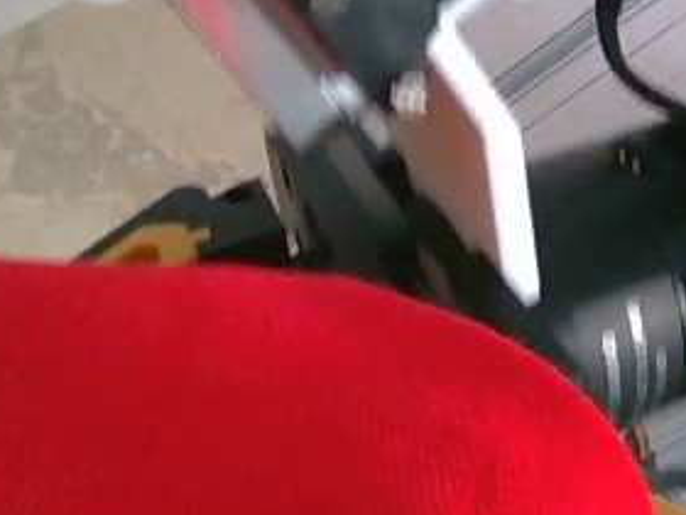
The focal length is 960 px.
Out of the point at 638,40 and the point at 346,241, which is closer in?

The point at 638,40 and the point at 346,241 differ in depth, and the closer of them is the point at 346,241.

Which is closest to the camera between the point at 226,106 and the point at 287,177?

Of the point at 226,106 and the point at 287,177, the one in front from the camera's view is the point at 287,177.

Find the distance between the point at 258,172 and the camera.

The estimated depth of the point at 258,172 from the camera is 63 cm.

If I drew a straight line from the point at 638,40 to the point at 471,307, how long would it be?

From the point at 638,40 to the point at 471,307 it is 55 cm.

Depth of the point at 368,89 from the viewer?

The camera sees the point at 368,89 at a depth of 14 cm.

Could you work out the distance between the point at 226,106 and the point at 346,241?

The segment joining the point at 226,106 and the point at 346,241 has a length of 48 cm.

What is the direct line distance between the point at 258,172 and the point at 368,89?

A string stretched from the point at 258,172 to the point at 368,89 would measure 49 cm.

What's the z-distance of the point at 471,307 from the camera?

The point at 471,307 sits 15 cm from the camera.

